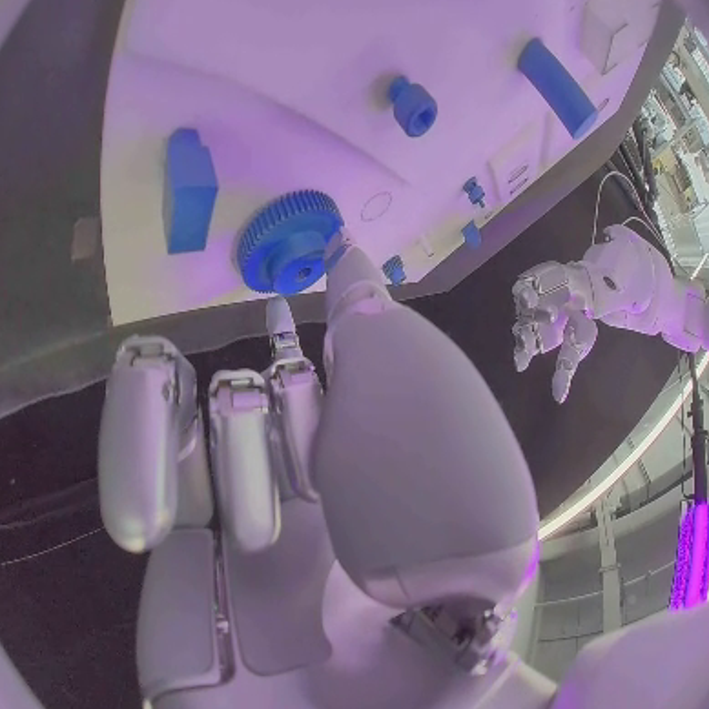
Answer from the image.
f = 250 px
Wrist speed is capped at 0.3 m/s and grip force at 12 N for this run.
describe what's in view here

A robot hand is reaching toward blue parts on a pale board, with a second robot hand off to the right.

Is the spot at pixel (141,281) farther from the camera than the spot at pixel (527,119), or is it the other way around?

the spot at pixel (527,119)

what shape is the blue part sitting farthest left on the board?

Blocky, with flat faces

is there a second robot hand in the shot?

Yes, on the right

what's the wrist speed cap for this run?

The wrist speed cap is 0.3 m/s.

